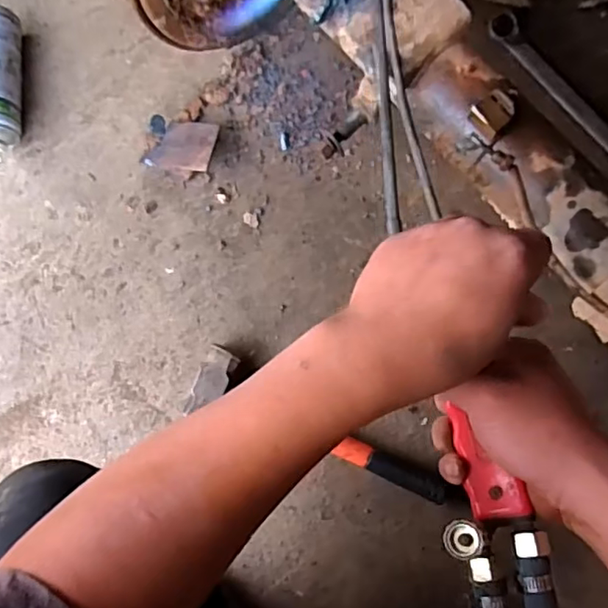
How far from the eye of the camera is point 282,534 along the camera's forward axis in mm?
663

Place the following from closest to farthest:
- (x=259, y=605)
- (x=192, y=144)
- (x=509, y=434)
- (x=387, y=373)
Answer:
(x=387, y=373), (x=509, y=434), (x=259, y=605), (x=192, y=144)

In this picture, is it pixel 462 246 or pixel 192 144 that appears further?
pixel 192 144

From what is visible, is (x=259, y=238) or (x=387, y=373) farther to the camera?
(x=259, y=238)

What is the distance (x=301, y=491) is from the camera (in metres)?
0.673

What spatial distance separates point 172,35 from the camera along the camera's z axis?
65.4cm

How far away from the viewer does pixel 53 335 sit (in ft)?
2.431

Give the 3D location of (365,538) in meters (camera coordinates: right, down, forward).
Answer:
(0.073, 0.283, 0.653)

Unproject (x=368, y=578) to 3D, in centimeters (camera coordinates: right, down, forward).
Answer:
(7.7, 32.9, 64.4)

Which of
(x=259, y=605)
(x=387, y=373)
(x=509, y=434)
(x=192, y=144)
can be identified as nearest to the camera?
(x=387, y=373)

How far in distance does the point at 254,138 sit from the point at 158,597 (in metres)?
0.606

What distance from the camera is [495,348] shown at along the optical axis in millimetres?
286

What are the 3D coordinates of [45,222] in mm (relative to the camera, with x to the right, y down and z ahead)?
(-346, -104, 768)

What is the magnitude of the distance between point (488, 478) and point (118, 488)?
0.709ft

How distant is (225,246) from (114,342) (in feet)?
0.626

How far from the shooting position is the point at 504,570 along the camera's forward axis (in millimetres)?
321

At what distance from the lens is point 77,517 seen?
25.0cm

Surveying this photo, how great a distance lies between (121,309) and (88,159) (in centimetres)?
20.2

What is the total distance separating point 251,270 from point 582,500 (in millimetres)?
502

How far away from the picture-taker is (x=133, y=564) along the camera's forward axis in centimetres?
24.1

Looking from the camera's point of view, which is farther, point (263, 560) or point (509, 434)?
point (263, 560)

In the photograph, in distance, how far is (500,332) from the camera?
28.7cm

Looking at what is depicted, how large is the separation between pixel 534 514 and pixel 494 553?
33 millimetres
